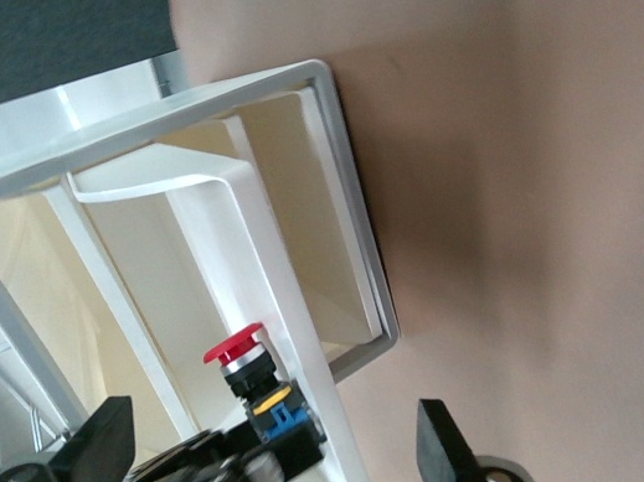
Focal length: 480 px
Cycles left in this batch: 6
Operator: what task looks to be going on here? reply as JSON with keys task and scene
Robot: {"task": "unclear", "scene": "gripper near an open white compartment with a grey rim"}
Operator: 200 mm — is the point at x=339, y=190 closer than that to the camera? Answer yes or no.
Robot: no
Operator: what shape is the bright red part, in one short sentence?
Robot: It's a round, flattened mushroom-style cap.
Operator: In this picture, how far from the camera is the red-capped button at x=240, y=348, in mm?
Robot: 271 mm
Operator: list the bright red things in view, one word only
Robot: Button
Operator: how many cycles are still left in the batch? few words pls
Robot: 6 cycles left
